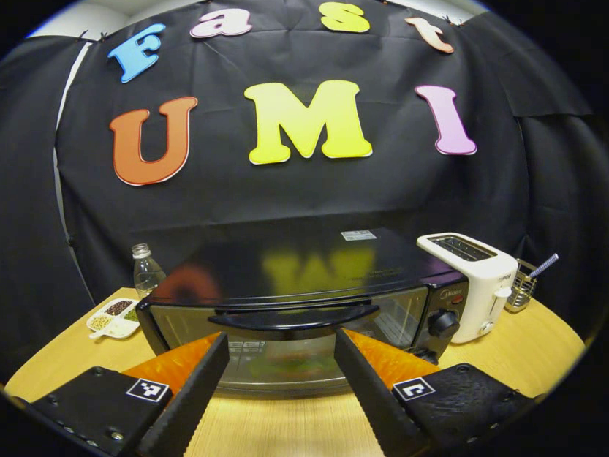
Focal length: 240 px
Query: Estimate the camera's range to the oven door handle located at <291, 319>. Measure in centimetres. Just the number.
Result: 16.1
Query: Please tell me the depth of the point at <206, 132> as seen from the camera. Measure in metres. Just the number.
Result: 0.583
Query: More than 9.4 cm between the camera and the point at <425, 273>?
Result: yes
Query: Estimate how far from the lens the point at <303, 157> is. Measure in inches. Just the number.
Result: 24.6
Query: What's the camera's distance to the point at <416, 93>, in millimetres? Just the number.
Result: 576
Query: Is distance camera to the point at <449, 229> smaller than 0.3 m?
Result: no
